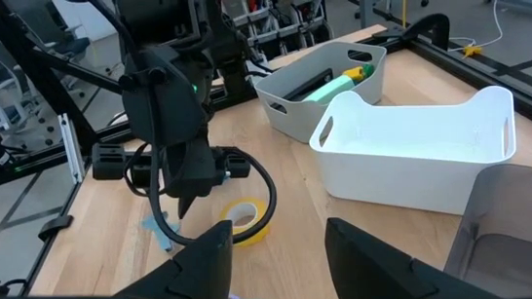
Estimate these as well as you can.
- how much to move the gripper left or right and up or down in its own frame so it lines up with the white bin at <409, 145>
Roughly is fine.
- Right: 208 millimetres / down: 55 millimetres.
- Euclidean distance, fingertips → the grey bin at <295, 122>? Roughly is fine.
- 406 millimetres.
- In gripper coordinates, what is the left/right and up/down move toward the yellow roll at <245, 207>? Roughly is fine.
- Left: 16 millimetres / down: 131 millimetres.
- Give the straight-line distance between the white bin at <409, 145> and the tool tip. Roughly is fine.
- 386 millimetres.
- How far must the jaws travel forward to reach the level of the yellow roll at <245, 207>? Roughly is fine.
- 284 millimetres.
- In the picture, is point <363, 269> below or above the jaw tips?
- Below.
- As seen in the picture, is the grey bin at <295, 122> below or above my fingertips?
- Above.
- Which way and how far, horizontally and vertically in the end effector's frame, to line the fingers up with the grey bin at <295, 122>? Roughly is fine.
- Right: 63 millimetres / down: 38 millimetres.
